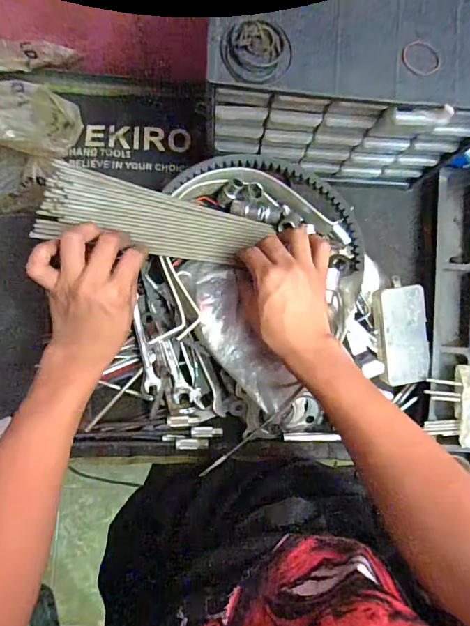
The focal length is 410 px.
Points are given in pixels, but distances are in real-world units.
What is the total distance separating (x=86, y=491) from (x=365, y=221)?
1.160 meters

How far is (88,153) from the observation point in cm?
54.8

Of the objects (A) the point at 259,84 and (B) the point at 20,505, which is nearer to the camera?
(B) the point at 20,505

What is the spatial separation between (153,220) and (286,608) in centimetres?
37.6

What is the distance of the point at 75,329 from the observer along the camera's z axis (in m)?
0.380

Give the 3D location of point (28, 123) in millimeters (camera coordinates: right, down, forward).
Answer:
(-238, -218, 472)

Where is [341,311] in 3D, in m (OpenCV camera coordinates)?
(0.130, -0.002, 0.499)

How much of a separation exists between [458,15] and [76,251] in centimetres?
41.7

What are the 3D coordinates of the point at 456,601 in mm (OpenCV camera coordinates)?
(151, 197, 279)

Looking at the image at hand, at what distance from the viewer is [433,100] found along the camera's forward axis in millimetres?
383

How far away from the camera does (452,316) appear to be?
0.573 meters

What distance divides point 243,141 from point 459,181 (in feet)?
1.038

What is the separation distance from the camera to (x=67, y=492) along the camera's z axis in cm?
123.1

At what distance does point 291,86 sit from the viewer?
375 mm

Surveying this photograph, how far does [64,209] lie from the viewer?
0.412m

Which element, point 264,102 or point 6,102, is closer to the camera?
point 264,102

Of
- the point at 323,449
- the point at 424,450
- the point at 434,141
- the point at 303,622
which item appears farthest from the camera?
the point at 323,449

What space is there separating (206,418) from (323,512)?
203mm

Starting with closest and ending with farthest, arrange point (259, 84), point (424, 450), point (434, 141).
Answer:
point (424, 450), point (259, 84), point (434, 141)

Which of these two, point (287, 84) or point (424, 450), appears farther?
point (287, 84)

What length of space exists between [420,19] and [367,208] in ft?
0.753

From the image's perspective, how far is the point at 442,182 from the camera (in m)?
0.565

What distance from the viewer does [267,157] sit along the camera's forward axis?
493 mm
